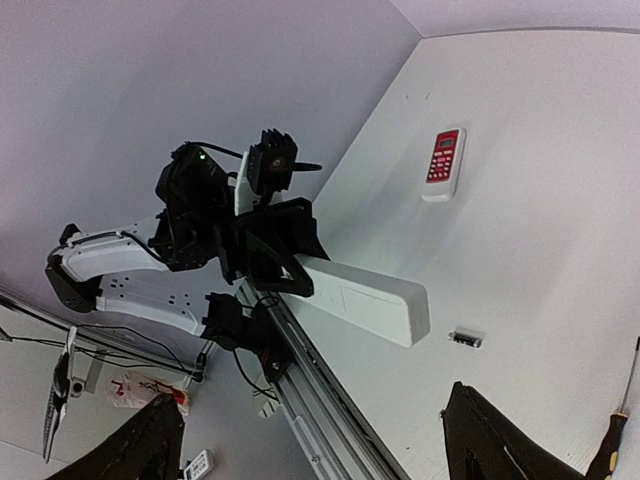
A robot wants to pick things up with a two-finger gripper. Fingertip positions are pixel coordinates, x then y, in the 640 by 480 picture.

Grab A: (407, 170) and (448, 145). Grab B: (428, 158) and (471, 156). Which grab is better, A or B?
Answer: B

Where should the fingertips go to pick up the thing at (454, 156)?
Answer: [[426, 169], [470, 160]]

